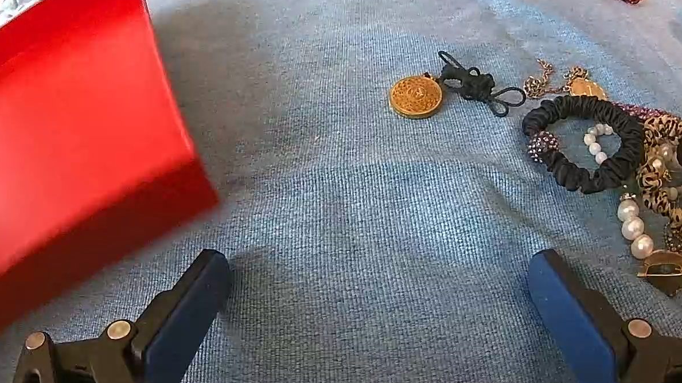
Which of the blue bedspread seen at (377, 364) and the round gold pendant seen at (416, 97) is the camera farther from?
Answer:
round gold pendant
the round gold pendant seen at (416, 97) how wide
(Unit: mm) Number only.
Answer:
25
What is the distance between the round gold pendant seen at (416, 97) and the blue bedspread seen at (377, 364), measured point to point, in mm? Number only.
Answer:
115
